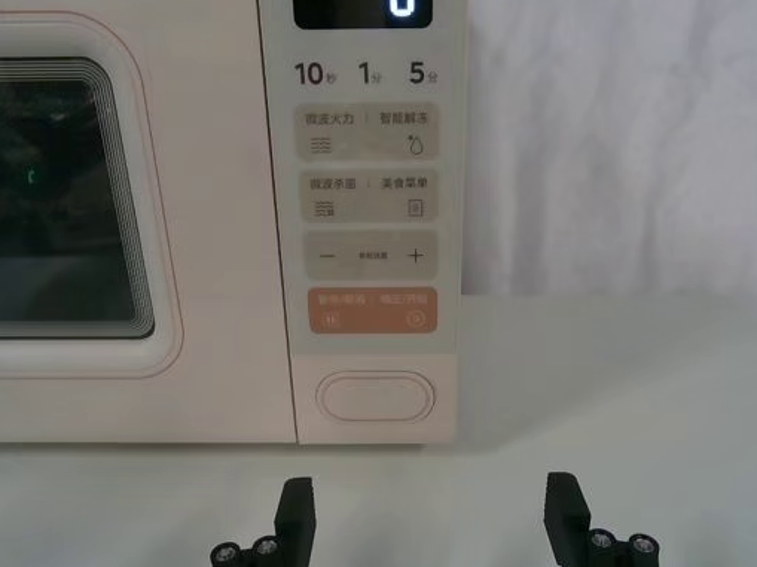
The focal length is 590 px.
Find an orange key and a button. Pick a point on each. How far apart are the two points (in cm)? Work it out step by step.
Orange key: pixel (374, 310), depth ≈ 26.7 cm
Button: pixel (377, 398), depth ≈ 28.6 cm
Offset in the image plane ≈ 4.3 cm
Depth offset = 28.6 - 26.7 = 1.9 cm
Straight-line distance = √(offset in the image plane² + depth offset²) = √(4.3² + 1.9²) = 4.7 cm
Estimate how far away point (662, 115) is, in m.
0.523
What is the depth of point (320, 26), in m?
0.222
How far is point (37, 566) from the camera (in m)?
0.244
